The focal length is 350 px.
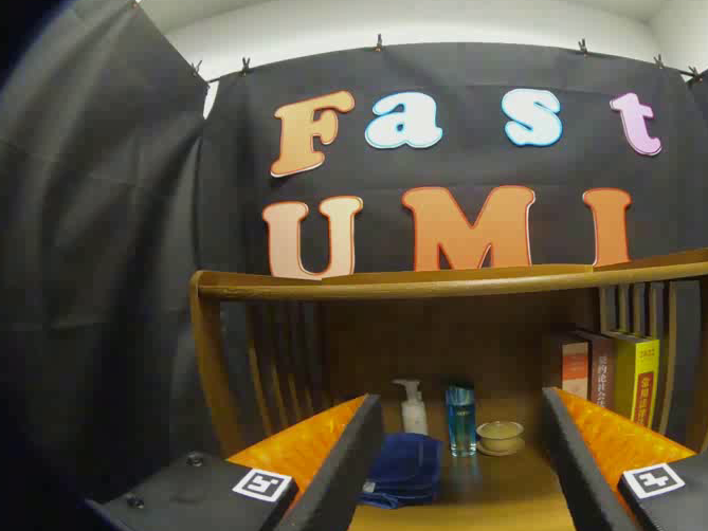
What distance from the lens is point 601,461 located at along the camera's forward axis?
2.67 inches

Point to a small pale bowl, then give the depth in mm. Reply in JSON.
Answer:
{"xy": [500, 437], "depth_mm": 522}

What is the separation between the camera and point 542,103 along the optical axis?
2.883 ft

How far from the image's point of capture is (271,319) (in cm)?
52.2

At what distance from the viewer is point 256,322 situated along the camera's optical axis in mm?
479

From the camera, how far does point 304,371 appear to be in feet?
1.942

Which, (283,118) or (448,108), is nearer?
(448,108)

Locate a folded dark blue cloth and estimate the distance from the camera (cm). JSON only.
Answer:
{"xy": [403, 471], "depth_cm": 42.1}

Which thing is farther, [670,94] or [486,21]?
[486,21]

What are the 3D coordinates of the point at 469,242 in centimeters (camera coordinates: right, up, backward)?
(30.2, 7.0, -87.7)

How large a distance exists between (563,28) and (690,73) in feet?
2.162

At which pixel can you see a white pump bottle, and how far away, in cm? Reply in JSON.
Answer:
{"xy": [412, 407], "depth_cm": 57.9}

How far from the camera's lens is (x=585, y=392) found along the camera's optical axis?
378mm

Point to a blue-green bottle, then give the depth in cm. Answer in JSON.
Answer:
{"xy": [460, 418], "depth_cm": 53.8}

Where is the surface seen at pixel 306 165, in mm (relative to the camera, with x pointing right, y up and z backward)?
(-164, 351, -1045)

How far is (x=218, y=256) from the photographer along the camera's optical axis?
106.8 centimetres

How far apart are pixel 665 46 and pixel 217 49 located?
2.417 metres

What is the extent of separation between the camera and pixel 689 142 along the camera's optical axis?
0.723m

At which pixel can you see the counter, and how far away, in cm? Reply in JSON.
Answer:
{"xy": [491, 506], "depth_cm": 36.0}

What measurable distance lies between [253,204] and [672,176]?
4.554 feet

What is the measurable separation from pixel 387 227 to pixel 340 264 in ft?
0.580

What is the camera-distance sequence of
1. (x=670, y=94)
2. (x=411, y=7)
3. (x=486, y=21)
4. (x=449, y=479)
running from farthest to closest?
(x=411, y=7) → (x=486, y=21) → (x=670, y=94) → (x=449, y=479)
